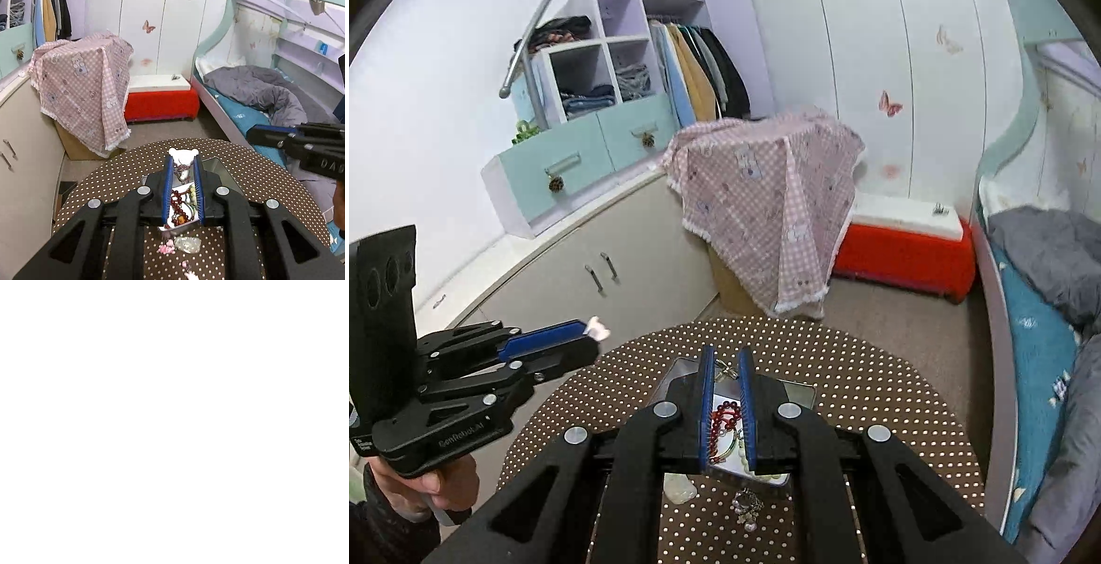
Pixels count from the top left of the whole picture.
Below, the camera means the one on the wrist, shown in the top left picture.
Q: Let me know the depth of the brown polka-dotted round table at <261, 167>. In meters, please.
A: 0.355 meters
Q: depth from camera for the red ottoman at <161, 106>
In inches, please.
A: 56.7 inches
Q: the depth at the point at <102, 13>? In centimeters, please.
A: 101.3 centimeters
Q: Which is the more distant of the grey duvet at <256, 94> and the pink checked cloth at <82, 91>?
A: the grey duvet
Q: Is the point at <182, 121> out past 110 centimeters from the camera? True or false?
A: true
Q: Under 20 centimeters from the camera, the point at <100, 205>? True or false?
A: true
